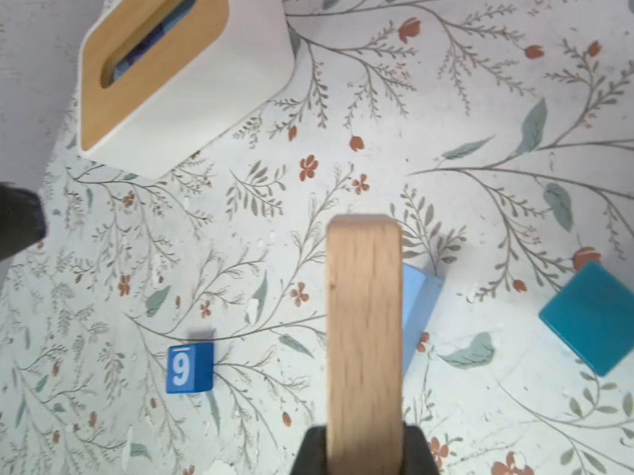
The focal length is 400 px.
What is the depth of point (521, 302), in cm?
19.0
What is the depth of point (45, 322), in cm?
40.6
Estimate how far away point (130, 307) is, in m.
0.342
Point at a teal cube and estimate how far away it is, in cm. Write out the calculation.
Location: (600, 318)
Endpoints: (569, 347), (627, 288)
Size in pixels = sqrt((627 - 569)^2 + (347 - 288)^2) = 83 px
Physical size: about 2.9 cm
Depth = focal length * physical size / size in pixels = 400 * 2.9 / 83 = 14.0 cm
